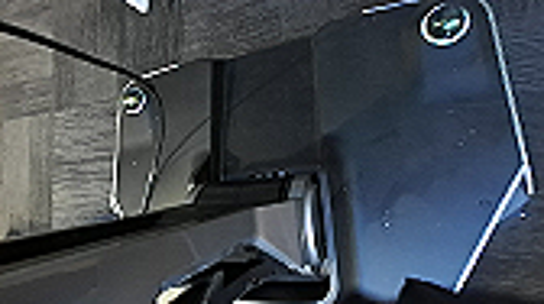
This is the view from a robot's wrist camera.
**what is distance of the spot at pixel (422, 101) to the camera
(A) 18.5 cm
(B) 37.1 cm**
B

**Which sits closer to the camera, the spot at pixel (348, 211) or the spot at pixel (276, 17), in this frame?
(A) the spot at pixel (276, 17)
(B) the spot at pixel (348, 211)**
B

**Range to the spot at pixel (390, 14)?
(A) 40.7 cm
(B) 15.2 cm
(C) 24.9 cm**
A

